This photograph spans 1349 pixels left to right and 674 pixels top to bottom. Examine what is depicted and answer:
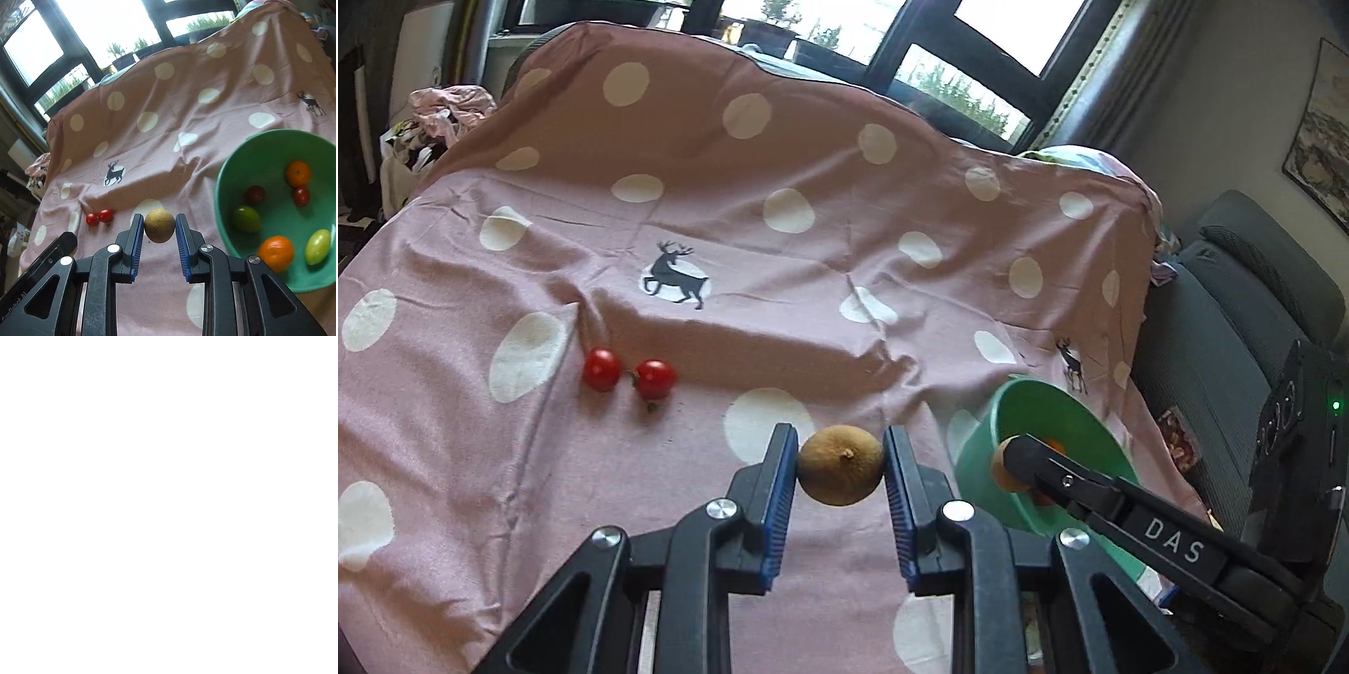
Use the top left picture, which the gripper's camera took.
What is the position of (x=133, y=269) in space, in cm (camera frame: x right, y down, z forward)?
(-1.6, 5.0, 6.5)

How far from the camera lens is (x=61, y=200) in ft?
1.346

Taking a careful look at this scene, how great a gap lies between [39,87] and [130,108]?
1.053m

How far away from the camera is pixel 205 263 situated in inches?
2.76

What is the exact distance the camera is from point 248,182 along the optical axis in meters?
0.206

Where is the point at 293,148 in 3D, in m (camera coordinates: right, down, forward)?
(0.181, -0.031, 0.177)

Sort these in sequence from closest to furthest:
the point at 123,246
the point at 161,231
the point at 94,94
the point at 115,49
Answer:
the point at 123,246 < the point at 161,231 < the point at 94,94 < the point at 115,49

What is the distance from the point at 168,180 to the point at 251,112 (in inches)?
10.85

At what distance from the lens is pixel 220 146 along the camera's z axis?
30.8 cm

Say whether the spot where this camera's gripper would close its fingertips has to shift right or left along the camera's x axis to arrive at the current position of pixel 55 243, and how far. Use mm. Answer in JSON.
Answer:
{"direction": "left", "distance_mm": 90}

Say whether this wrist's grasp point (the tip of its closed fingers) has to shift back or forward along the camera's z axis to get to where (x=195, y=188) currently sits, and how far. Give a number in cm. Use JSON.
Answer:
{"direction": "forward", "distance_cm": 11.0}

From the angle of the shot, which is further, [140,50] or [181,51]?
[140,50]

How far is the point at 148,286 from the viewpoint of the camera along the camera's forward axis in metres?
0.178

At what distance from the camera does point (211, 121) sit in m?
0.376

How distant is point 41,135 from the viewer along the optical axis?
3.129ft

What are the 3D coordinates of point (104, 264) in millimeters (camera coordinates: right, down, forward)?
(-29, 44, 59)

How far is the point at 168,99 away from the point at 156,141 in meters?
0.152

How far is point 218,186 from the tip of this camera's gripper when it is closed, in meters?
0.074

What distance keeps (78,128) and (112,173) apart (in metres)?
0.304

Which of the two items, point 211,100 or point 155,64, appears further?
point 155,64

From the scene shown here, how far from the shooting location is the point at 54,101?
101.5cm

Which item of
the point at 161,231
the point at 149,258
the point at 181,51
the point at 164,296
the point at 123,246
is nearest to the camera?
the point at 123,246

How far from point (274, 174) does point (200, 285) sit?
0.185 metres

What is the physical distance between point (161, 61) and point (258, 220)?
1.760 feet

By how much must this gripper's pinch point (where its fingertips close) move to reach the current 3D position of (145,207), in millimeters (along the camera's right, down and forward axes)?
(-35, 29, 156)

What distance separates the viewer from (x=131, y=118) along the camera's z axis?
48.8 cm

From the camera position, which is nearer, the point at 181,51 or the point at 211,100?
the point at 211,100
